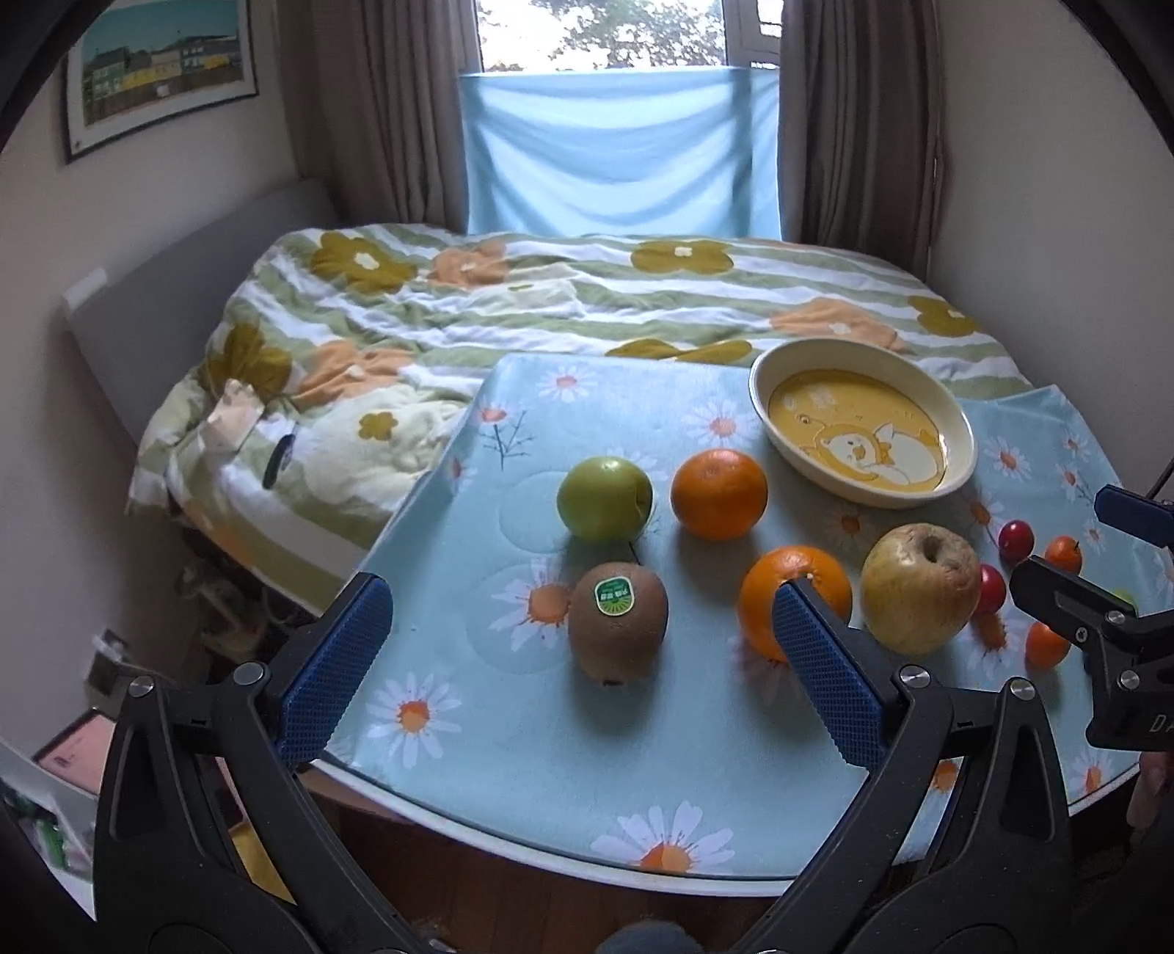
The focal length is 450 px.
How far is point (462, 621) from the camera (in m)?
0.237
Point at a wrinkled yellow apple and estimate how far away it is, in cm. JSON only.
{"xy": [921, 587], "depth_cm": 16.0}
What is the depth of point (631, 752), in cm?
17.6
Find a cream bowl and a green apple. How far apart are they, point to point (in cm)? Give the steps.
Cream bowl: pixel (954, 412), depth ~ 28.3 cm
Green apple: pixel (604, 498), depth ~ 24.2 cm
Offset in the image plane ~ 30.2 cm
Depth offset = 28.3 - 24.2 = 4.1 cm
Distance = sqrt(offset in the image plane**2 + depth offset**2) = sqrt(30.2**2 + 4.1**2) = 30.5 cm
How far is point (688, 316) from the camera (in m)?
0.851
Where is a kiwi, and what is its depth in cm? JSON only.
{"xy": [618, 621], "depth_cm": 19.6}
